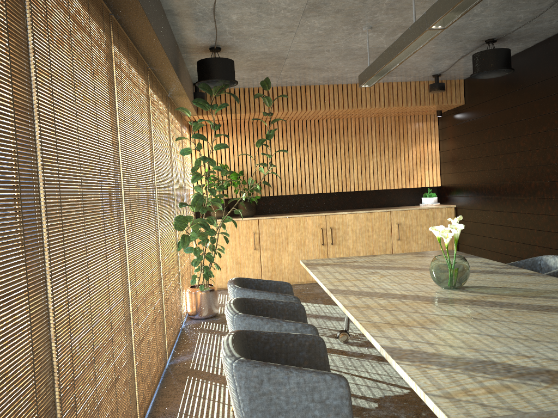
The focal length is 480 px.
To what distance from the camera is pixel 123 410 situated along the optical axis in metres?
3.14

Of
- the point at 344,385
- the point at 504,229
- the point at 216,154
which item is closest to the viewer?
the point at 344,385

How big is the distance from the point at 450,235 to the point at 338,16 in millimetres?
2629

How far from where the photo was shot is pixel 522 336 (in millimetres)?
2481

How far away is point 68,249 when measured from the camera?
231 centimetres

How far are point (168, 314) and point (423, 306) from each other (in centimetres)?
304

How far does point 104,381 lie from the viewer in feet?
9.12

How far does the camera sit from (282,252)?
881cm

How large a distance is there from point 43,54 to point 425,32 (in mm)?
2731

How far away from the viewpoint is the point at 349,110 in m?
8.39

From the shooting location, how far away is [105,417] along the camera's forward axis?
109 inches

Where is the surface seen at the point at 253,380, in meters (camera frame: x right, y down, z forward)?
(-0.12, 0.84, 2.36)

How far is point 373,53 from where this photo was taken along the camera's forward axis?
6.42 meters

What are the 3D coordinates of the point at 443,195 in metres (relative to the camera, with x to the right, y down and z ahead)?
(3.26, -0.28, 9.58)

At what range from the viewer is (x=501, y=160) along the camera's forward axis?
7407mm

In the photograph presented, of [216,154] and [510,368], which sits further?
[216,154]

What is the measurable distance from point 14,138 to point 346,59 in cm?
553

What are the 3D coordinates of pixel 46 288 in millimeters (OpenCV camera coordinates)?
(-971, 330, 2014)

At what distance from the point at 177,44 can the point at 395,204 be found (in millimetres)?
5795

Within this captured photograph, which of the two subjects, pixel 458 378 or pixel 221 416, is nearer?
pixel 458 378

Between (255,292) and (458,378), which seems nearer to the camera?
(458,378)

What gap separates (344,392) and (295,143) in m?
7.37

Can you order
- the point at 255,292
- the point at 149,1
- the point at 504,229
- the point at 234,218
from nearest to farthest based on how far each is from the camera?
the point at 149,1 → the point at 255,292 → the point at 504,229 → the point at 234,218
